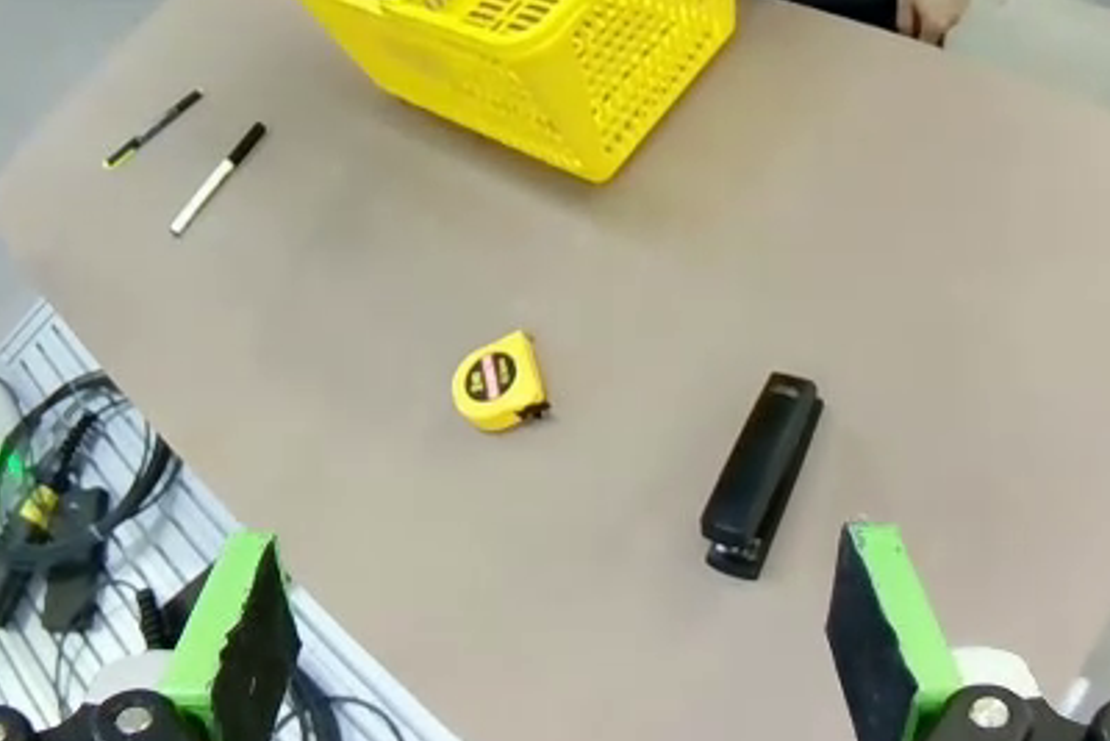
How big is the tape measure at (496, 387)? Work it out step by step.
Real span ≈ 6.0 cm
Endpoints: (455, 406), (537, 369)
Span in pixels = √((537 − 455)² + (406 − 369)²) = 90 px
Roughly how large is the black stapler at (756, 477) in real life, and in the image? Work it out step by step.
Real span ≈ 11.9 cm
Endpoints: (721, 571), (794, 379)
Span in pixels = √((794 − 721)² + (571 − 379)²) = 205 px
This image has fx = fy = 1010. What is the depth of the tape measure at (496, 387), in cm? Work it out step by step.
Depth = focal length × real span / span in pixels = 1010 × 6.0 / 90 = 67.3 cm
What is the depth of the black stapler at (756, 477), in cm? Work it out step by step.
Depth = focal length × real span / span in pixels = 1010 × 11.9 / 205 = 58.6 cm
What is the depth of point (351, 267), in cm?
80.2
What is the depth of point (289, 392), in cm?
74.6
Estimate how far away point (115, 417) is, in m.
0.99
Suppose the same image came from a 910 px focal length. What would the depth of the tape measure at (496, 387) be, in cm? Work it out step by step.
Depth = focal length × real span / span in pixels = 910 × 6.0 / 90 = 60.7 cm
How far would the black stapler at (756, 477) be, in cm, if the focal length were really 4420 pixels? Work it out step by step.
Depth = focal length × real span / span in pixels = 4420 × 11.9 / 205 = 256.6 cm
